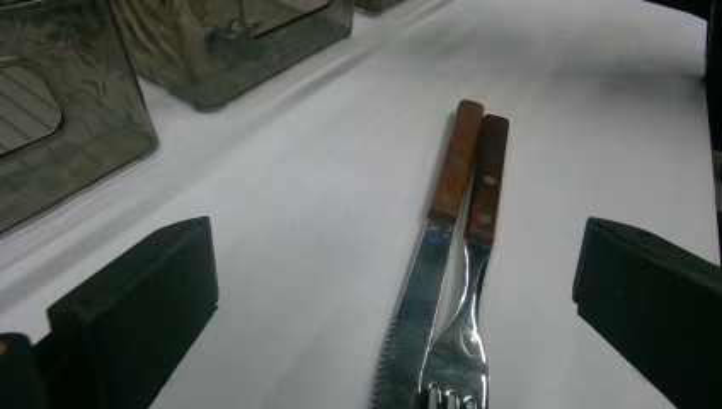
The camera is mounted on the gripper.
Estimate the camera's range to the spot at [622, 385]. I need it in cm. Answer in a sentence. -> The camera is separated from the spot at [622, 385] by 13.7 cm.
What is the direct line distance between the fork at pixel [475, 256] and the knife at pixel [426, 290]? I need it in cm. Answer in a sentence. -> Measured point to point, the fork at pixel [475, 256] and the knife at pixel [426, 290] are 3.0 cm apart.
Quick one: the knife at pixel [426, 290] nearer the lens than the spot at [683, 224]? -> yes
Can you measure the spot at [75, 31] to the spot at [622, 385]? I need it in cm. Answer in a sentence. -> The real-world distance between the spot at [75, 31] and the spot at [622, 385] is approximately 23.9 cm.
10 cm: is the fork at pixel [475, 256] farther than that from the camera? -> yes
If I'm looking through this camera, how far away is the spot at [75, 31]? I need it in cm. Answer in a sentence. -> The distance from the camera to the spot at [75, 31] is 13.2 cm.
